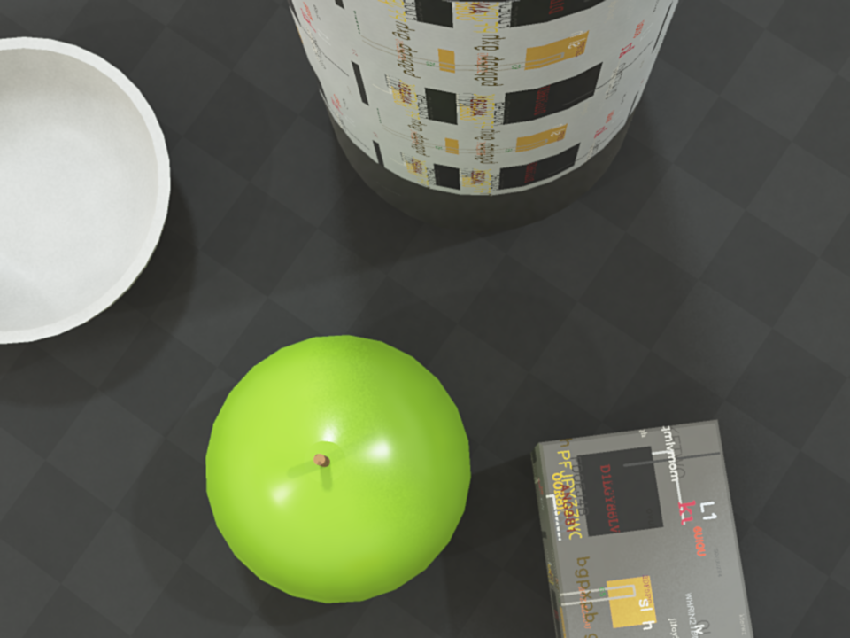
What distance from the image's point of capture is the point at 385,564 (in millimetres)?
284

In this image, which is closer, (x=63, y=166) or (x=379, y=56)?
(x=379, y=56)

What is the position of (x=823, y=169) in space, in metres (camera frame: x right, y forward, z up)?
(0.111, 0.345, 0.042)

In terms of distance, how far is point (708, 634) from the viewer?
28.4cm

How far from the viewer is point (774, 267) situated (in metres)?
0.34

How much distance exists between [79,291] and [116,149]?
42mm

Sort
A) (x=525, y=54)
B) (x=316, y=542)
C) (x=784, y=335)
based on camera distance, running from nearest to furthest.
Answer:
1. (x=525, y=54)
2. (x=316, y=542)
3. (x=784, y=335)

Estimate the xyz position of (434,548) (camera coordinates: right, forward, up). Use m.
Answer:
(0.002, 0.293, -0.054)

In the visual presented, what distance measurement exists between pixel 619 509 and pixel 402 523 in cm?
5.1

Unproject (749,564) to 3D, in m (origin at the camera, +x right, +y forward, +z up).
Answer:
(0.086, 0.328, -0.065)

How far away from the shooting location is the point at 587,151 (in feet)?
0.97

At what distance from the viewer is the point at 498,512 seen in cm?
33.3

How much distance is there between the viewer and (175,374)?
34.3cm

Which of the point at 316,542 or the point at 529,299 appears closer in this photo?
the point at 316,542

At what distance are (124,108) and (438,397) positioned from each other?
0.12 m

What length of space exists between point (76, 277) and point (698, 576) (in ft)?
0.60

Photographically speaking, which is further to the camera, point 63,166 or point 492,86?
point 63,166

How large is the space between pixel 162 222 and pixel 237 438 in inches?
2.66

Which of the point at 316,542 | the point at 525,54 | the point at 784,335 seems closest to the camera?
the point at 525,54

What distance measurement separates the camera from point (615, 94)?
265mm

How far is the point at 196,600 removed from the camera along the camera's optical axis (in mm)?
333

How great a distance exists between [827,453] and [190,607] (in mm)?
176

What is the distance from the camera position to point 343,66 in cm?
24.8
